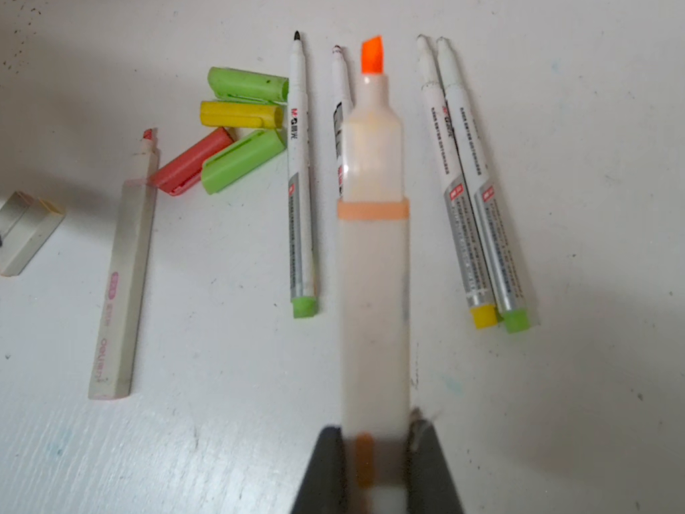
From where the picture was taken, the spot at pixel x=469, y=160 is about 186 mm away.
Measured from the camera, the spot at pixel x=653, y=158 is 175 mm away.
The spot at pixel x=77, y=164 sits 247 mm from the camera.
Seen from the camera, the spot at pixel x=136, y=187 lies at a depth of 227 mm.
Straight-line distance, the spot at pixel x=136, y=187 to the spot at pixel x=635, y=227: 227 mm.
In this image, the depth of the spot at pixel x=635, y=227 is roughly 173 mm.
